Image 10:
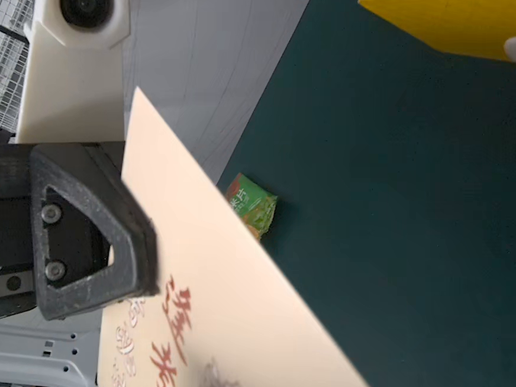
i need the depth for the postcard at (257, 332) 73 millimeters.
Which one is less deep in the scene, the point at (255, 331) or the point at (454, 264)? The point at (255, 331).
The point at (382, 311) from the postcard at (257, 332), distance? 335 millimeters.
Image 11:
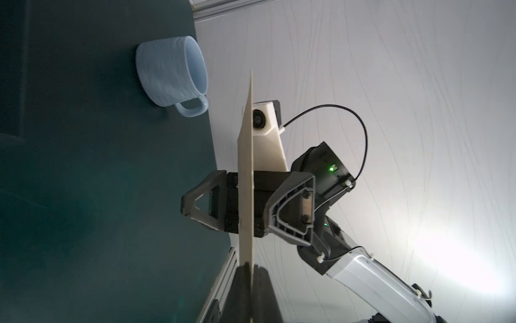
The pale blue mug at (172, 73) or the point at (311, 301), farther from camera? The point at (311, 301).
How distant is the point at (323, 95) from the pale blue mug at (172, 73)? 450 millimeters.
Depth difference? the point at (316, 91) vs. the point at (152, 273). 319 millimeters.
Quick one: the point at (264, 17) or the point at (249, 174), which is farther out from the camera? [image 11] The point at (264, 17).
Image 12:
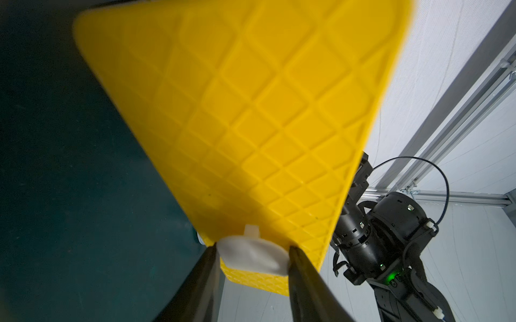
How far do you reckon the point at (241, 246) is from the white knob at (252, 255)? 7 millimeters.
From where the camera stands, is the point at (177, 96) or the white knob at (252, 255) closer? The point at (177, 96).
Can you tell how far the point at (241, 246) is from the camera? 81 millimeters.
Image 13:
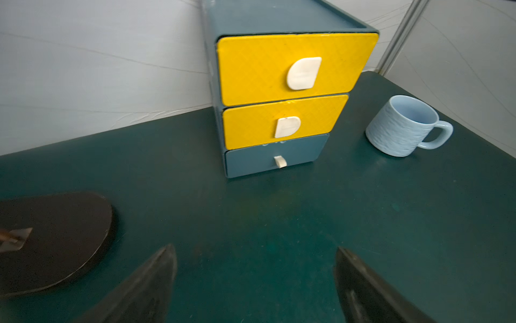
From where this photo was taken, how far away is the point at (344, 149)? 399 millimeters.
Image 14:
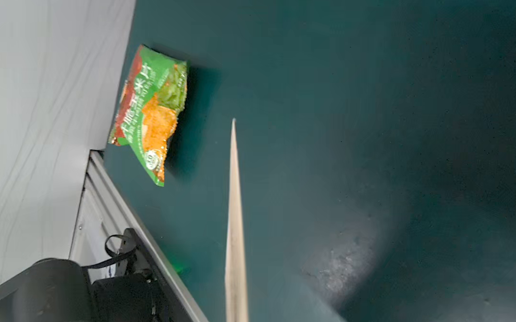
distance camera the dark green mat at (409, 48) 200 millimeters.
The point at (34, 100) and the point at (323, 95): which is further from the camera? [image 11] The point at (323, 95).
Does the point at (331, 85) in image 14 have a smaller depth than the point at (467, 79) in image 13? Yep.
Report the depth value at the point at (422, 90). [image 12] 396 millimeters.
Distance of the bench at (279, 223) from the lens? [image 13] 290 millimeters.
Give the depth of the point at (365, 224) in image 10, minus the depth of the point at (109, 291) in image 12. 235 millimeters.
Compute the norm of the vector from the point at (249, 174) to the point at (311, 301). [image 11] 711 millimeters.
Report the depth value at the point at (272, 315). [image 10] 70 millimeters.
